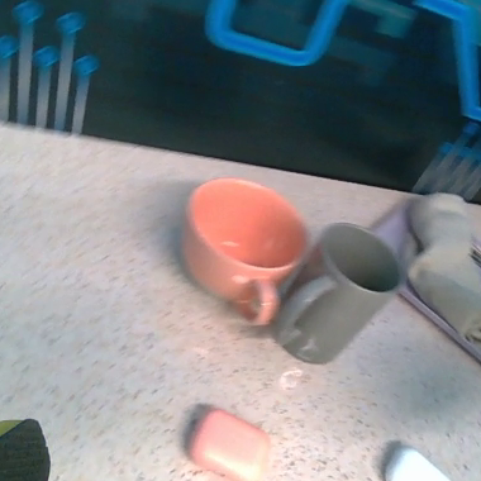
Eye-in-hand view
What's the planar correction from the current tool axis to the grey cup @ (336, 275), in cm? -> right: 4.1 cm; down: 11.0 cm
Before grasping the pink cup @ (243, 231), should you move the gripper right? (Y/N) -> N
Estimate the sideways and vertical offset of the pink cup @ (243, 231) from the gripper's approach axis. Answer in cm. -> left: 4.1 cm; down: 12.1 cm
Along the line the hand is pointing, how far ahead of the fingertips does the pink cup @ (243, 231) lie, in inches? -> 15.5 in
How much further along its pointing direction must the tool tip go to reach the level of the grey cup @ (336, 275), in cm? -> 27.9 cm
